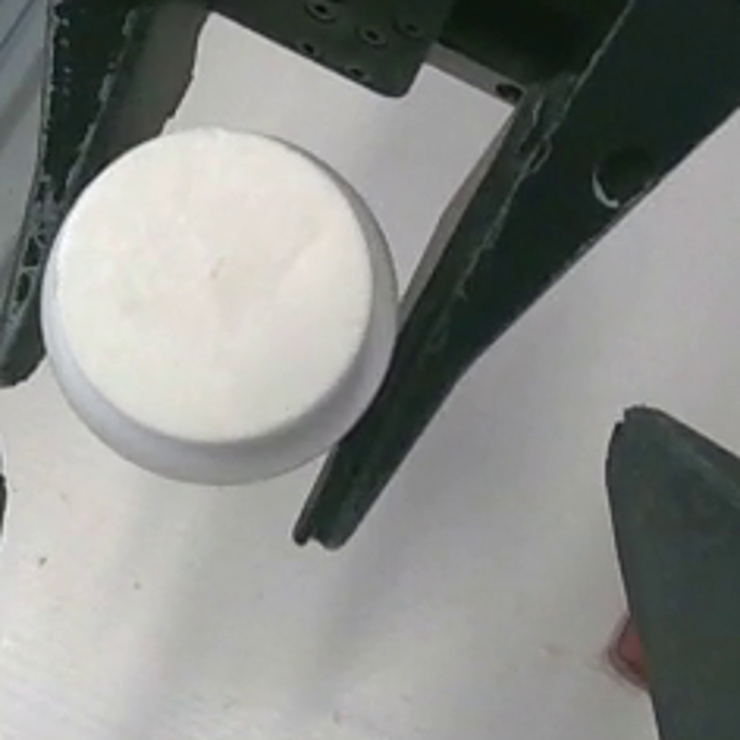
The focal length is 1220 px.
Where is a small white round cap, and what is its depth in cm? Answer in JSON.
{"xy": [221, 283], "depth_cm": 14.8}
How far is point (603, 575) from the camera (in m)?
0.363
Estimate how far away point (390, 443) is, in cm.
18.6
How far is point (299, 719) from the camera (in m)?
0.344
